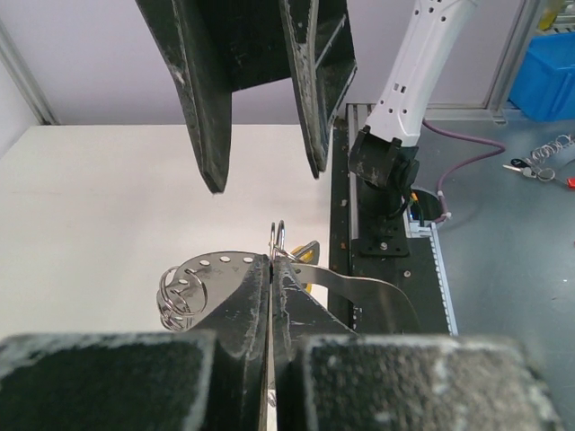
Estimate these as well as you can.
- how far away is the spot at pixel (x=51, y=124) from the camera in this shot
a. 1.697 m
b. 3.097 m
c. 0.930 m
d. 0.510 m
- c.
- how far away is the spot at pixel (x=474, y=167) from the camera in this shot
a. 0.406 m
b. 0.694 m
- b.
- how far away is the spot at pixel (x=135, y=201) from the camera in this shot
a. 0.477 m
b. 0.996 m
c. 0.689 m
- c.
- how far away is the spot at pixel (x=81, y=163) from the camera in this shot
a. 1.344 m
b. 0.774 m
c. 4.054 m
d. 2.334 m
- b.
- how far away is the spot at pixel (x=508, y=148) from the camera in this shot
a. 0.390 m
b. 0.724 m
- b.
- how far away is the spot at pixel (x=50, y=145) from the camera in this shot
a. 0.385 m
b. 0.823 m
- b.
